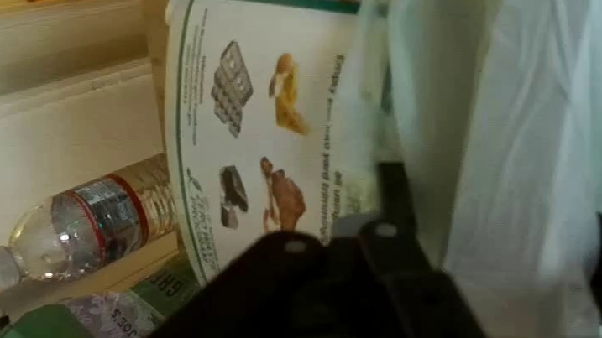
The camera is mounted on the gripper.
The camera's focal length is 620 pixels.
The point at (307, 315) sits 0.119 m from the camera.
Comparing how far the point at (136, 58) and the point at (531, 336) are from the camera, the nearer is the point at (531, 336).
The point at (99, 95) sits 1.933 m from the camera.
